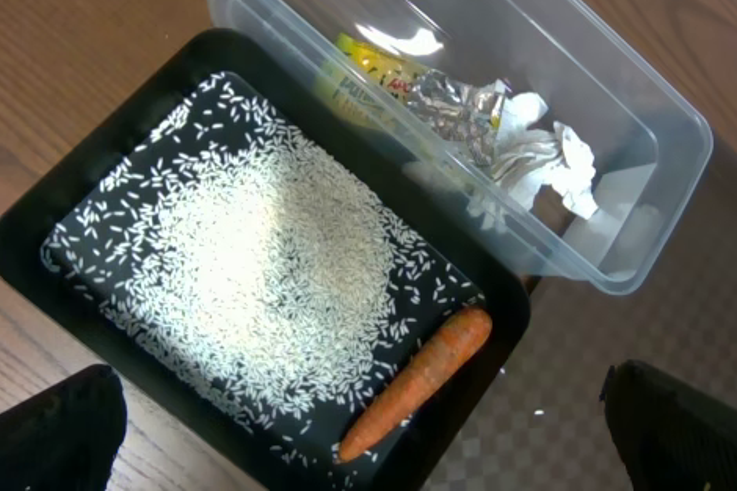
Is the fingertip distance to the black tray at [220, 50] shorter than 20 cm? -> no
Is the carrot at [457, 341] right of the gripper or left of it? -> Compared with the jaws, the carrot at [457, 341] is off to the right.
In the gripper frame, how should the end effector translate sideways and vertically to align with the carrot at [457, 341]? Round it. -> The alignment correction needed for the carrot at [457, 341] in the end effector's frame is 6 cm to the right and 14 cm down.
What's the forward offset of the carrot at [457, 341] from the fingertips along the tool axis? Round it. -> In the gripper's forward direction, the gap from the tips to the carrot at [457, 341] measures 18 cm.
